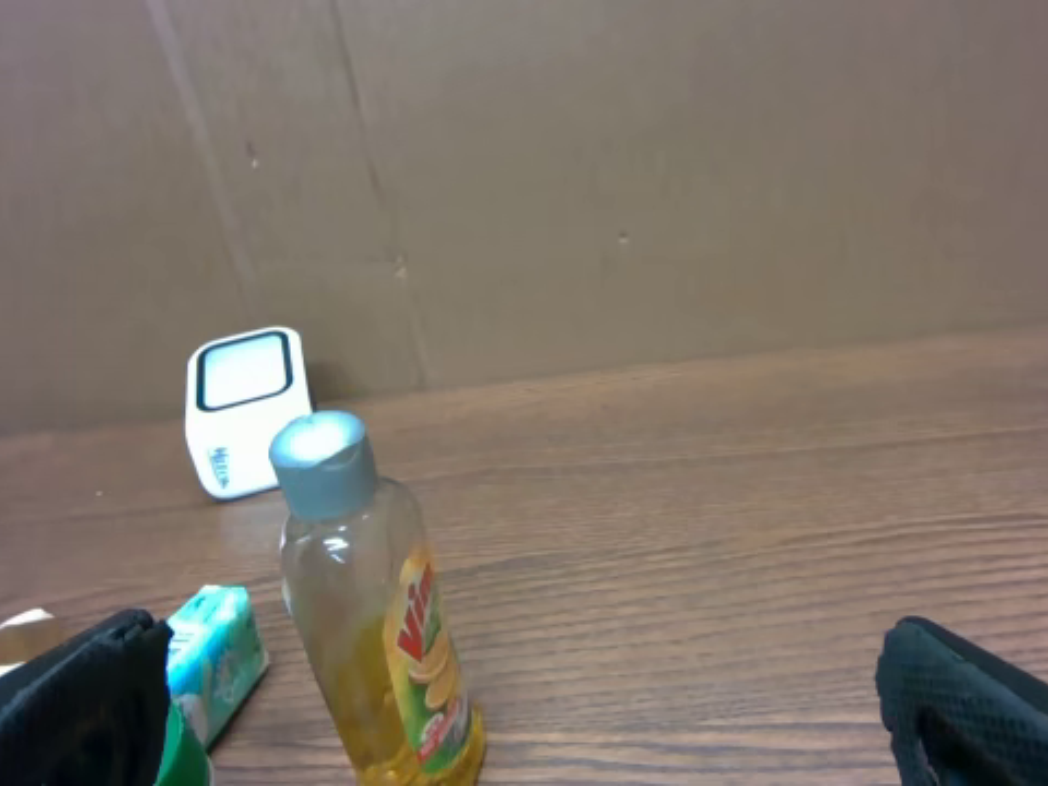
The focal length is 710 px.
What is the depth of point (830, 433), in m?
0.484
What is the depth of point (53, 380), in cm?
70.0
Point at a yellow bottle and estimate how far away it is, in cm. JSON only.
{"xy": [361, 592], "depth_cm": 23.0}
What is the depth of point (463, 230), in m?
0.599
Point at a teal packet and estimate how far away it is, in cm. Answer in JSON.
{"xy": [215, 667], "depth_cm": 32.0}
